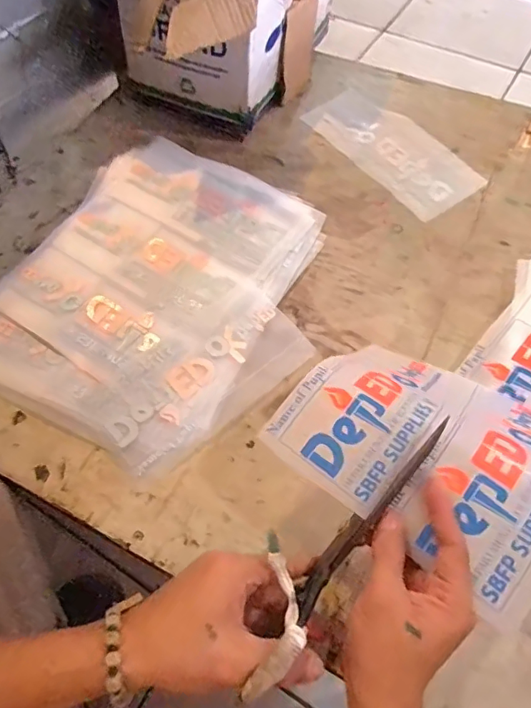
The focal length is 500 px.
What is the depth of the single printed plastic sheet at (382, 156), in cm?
67.4
